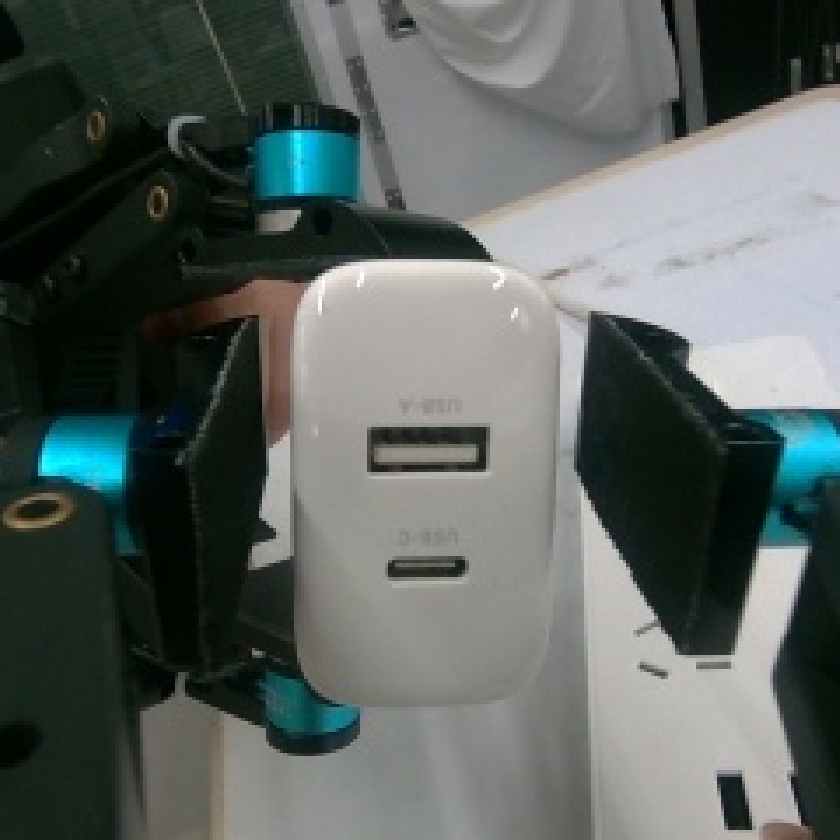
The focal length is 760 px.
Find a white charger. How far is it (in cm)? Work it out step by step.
Position in the image: (474, 432)
Edges: (295, 483), (551, 483)
Size in the image = 551 - 295 = 256 px
Real size ≈ 3.2 cm
Distance from the camera = focal length * real size / size in the image = 760 * 3.2 / 256 = 9.5 cm
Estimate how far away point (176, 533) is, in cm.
7.5
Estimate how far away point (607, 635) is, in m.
0.201
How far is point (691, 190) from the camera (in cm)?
52.0
